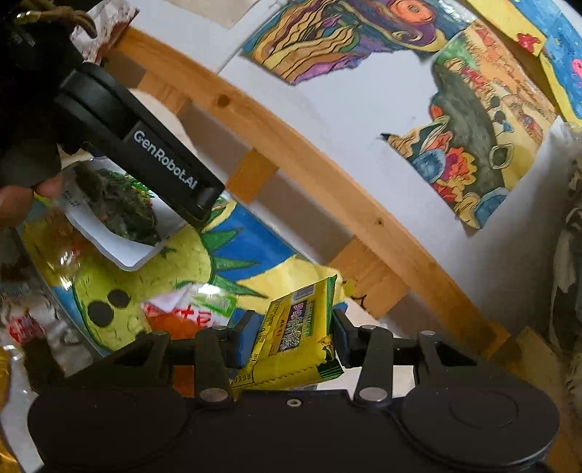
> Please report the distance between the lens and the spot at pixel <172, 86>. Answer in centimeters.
35 cm
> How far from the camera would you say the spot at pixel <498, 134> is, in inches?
14 in
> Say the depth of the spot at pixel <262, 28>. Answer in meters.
0.36 m
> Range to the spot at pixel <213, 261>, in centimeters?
29 cm
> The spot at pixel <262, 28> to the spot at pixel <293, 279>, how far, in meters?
0.43 m
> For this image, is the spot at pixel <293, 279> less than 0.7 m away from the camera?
yes
